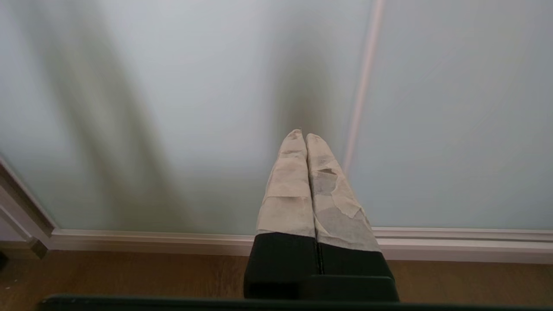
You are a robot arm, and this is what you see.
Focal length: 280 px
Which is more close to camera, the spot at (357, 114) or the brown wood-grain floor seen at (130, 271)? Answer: The spot at (357, 114).
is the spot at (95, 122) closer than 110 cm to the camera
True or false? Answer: True.
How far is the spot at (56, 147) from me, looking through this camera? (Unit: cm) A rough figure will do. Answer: 63 cm.
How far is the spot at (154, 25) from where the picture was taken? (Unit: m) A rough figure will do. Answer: 0.46 m.
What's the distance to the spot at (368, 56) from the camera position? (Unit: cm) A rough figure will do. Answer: 48 cm.
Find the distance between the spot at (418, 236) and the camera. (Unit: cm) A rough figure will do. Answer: 80 cm.
